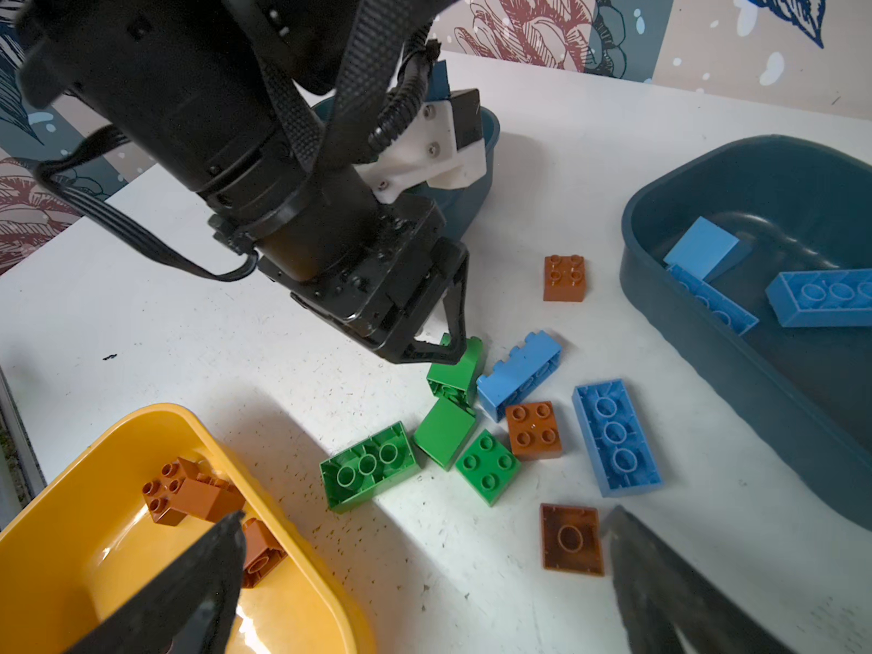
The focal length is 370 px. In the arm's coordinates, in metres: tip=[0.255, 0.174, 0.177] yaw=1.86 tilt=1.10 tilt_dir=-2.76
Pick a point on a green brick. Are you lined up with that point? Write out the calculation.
Green brick: at (362, 471)
Going straight down, the gripper lands at: (477, 571)
Error right in the picture ≈ -0.071 m
Error up in the picture ≈ 0.055 m
Picture right, in the arm's axes = (cos(yaw), sin(yaw)) = (cos(1.86), sin(1.86)) = (-0.285, 0.958)
Picture up, in the arm's axes = (-sin(yaw), cos(yaw)) = (-0.958, -0.285)
Move = error right · picture right + error up · picture up = -0.071 · (-0.285, 0.958) + 0.055 · (-0.958, -0.285) = (-0.032, -0.084) m
Goal = tip + move = (0.255, 0.174) + (-0.032, -0.084) = (0.223, 0.090) m
Distance to move = √((-0.032)² + (-0.084)²) = 0.090 m
Lined up (within 0.02 m)? 0.090 ≥ 0.02, so no
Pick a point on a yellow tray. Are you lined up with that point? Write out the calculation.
Yellow tray: at (83, 548)
Going straight down, the gripper lands at: (477, 571)
Error right in the picture ≈ -0.280 m
Error up in the picture ≈ 0.019 m
Picture right, in the arm's axes = (cos(yaw), sin(yaw)) = (cos(1.86), sin(1.86)) = (-0.285, 0.958)
Picture up, in the arm's axes = (-sin(yaw), cos(yaw)) = (-0.958, -0.285)
Move = error right · picture right + error up · picture up = -0.280 · (-0.285, 0.958) + 0.019 · (-0.958, -0.285) = (0.062, -0.274) m
Goal = tip + move = (0.255, 0.174) + (0.062, -0.274) = (0.317, -0.100) m
Distance to move = √(0.062² + (-0.274)²) = 0.281 m
Lined up (within 0.02 m)? 0.281 ≥ 0.02, so no
